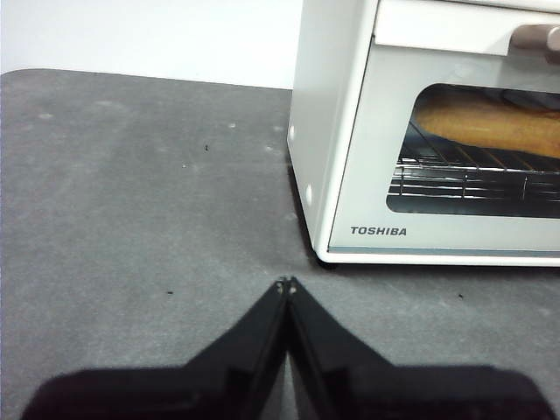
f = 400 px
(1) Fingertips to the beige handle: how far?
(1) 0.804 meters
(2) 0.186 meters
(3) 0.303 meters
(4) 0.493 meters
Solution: 2
